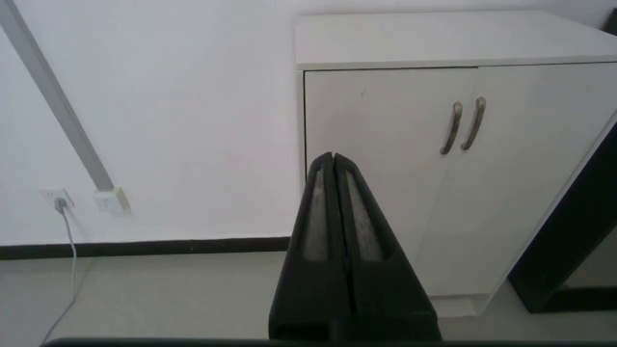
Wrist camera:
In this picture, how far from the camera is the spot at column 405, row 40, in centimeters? roughly 44.9 centimeters
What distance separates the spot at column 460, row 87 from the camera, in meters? roughly 0.411 meters
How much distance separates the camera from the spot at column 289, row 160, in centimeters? roughly 80.1 centimeters
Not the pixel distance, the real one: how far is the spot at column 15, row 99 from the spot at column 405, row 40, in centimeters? roughly 80.0 centimeters
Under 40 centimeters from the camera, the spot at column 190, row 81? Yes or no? no
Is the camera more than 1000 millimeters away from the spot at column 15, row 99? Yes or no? no
